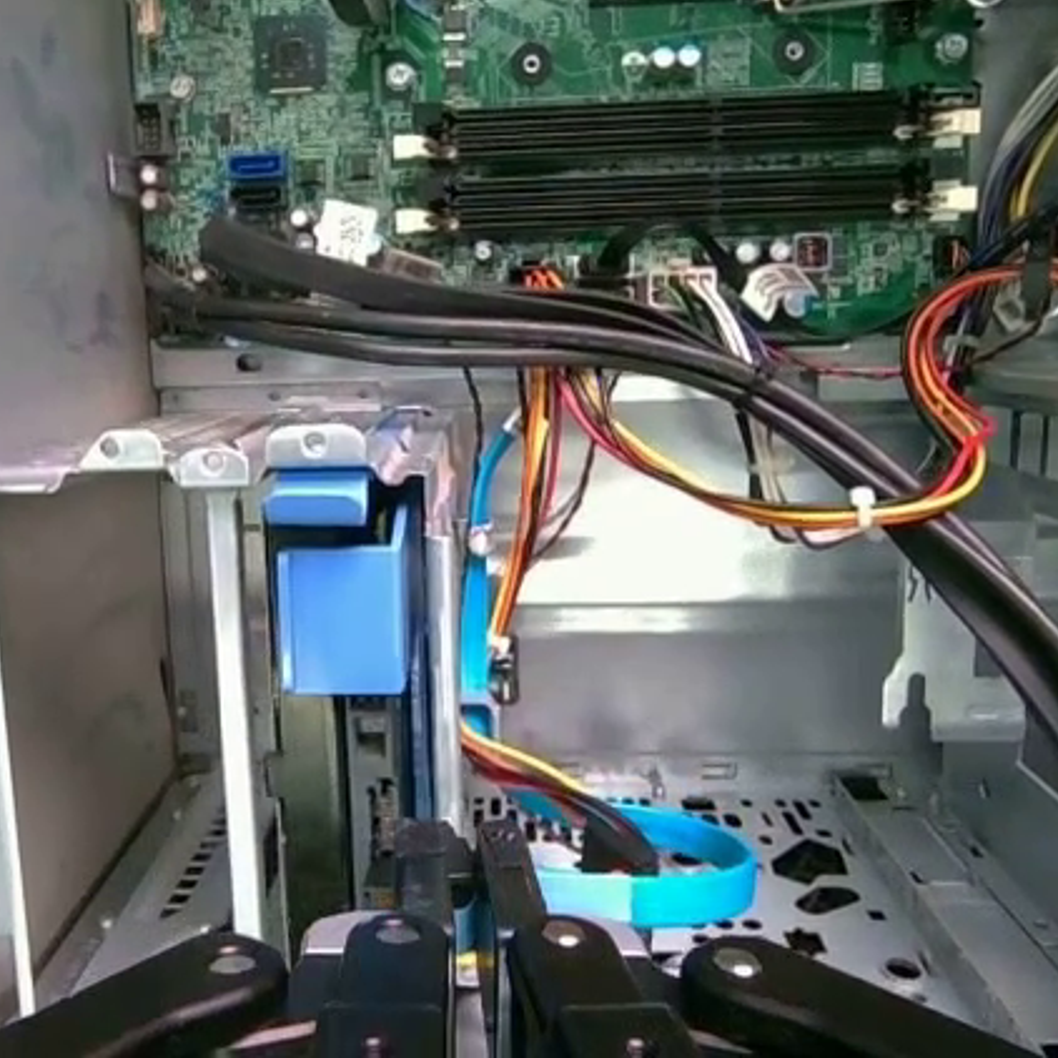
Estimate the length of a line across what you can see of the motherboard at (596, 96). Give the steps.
Actual span ≈ 24.1 cm
Opposite edges: (136, 96), (974, 96)
Span in the image = 974 - 136 = 838 px
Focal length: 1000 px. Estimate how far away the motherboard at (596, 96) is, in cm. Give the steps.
Distance = focal length × actual span / span in the image = 1000 × 24.1 / 838 = 28.8 cm
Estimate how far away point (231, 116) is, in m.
0.299
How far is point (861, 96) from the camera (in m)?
0.279
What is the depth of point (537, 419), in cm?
24.8
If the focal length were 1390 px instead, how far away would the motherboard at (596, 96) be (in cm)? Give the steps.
Distance = focal length × actual span / span in the image = 1390 × 24.1 / 838 = 40.0 cm
